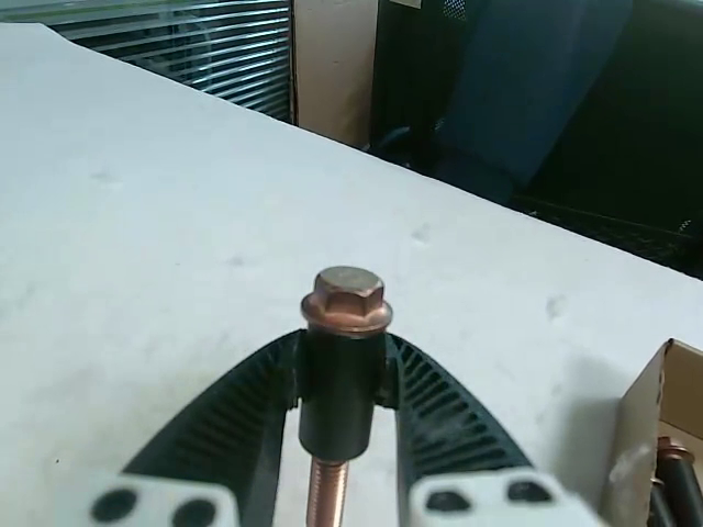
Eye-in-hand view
The 3D distance between the black sleeve at (339, 402) and the copper bolt at (348, 299) comes to 0.027 meters.
A straight line from the surface at (167, 283) to the surface at (660, 488) would be 0.279 meters long.
Between the surface at (478, 379) and the copper bolt at (348, 299), the lens is nearest to the copper bolt at (348, 299).
The dark chair at (527, 88) lies at roughly 0.438 meters from the camera.
